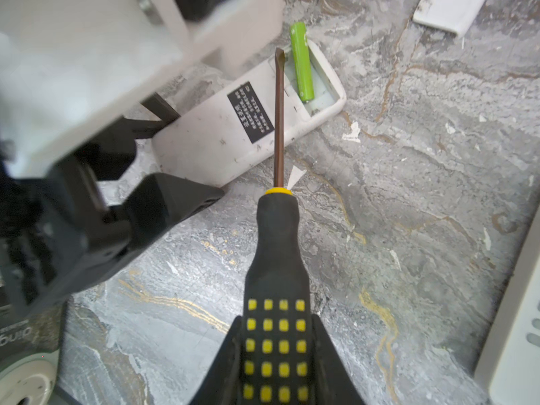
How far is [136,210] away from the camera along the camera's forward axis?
0.308 feet

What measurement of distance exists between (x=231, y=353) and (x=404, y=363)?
13.6 cm

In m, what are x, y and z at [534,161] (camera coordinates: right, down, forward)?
(0.161, -0.023, 0.135)

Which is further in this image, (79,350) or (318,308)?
(79,350)

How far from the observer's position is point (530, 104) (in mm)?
136

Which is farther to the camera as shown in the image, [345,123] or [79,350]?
[79,350]

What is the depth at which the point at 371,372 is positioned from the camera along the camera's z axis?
0.15 metres

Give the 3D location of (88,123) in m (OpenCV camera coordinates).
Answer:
(-0.048, -0.020, 0.061)

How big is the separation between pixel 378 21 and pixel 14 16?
0.605 feet

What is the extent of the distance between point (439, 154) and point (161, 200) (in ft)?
0.54

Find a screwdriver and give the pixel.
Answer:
(277, 245)

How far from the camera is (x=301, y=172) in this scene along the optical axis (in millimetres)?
159

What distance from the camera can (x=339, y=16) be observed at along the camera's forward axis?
6.22 inches

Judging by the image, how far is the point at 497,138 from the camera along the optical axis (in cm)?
13.8

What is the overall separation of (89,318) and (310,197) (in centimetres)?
19.5

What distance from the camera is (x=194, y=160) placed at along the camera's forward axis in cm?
15.0

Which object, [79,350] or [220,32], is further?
[79,350]

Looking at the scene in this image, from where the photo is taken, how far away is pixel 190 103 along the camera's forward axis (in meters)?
0.18
